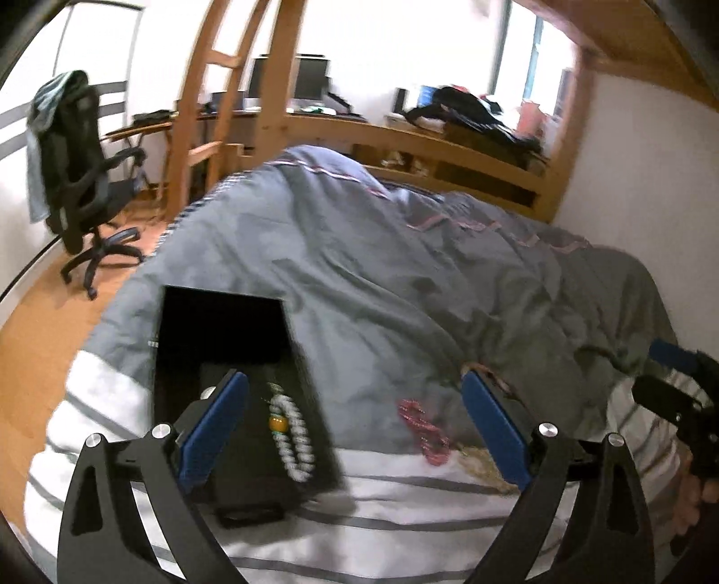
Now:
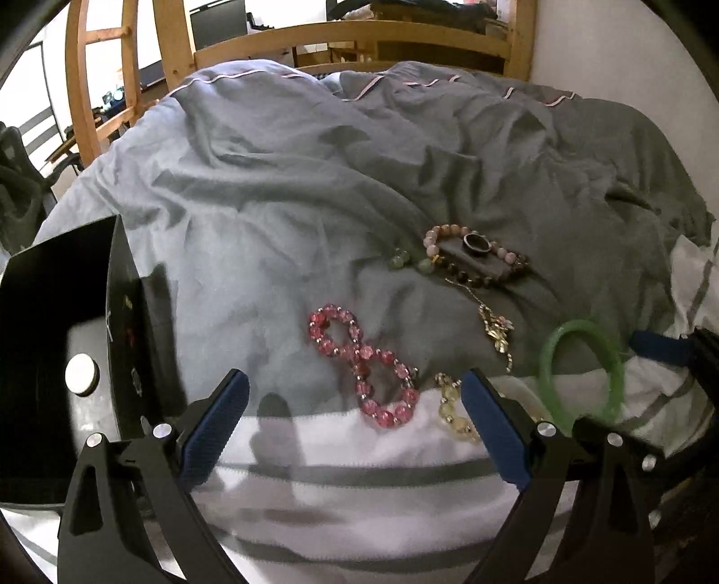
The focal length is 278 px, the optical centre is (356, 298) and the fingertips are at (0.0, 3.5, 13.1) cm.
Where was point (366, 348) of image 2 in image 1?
[428, 425]
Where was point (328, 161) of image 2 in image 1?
[414, 305]
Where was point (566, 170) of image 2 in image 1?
[553, 338]
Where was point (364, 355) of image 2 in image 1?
[427, 428]
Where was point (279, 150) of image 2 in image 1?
[383, 285]
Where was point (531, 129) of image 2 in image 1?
[540, 303]
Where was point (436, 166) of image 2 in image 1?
[476, 324]
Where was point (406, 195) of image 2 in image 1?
[456, 340]
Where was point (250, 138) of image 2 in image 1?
[360, 262]
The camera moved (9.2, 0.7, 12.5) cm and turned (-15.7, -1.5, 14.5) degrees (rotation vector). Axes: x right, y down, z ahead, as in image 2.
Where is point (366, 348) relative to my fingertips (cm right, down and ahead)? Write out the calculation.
Match in image 1: (428, 425)
Lens distortion: too large to triangulate
Estimated depth ≈ 13.8 cm
Right of the camera = (x - centre x) * depth / focal length = (366 - 356) * 13.8 / 278 = 0.5 cm
Down from the camera = (y - centre y) * depth / focal length = (348 - 298) * 13.8 / 278 = 2.5 cm
Offset = (right, down, depth) - fingertips = (0.5, 2.5, 13.8) - (0.0, 3.5, 13.1) = (0.5, -1.0, 0.7) cm
Between the fingers? maybe
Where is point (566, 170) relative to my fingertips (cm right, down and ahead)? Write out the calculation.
Match in image 1: (553, 338)
Lens distortion: too large to triangulate
Estimated depth ≈ 15.6 cm
Right of the camera ≈ 16.7 cm
Down from the camera ≈ -10.2 cm
Offset = (right, down, depth) - fingertips = (16.7, -10.2, 15.6) - (0.0, 3.5, 13.1) = (16.7, -13.7, 2.5) cm
Between the fingers? no
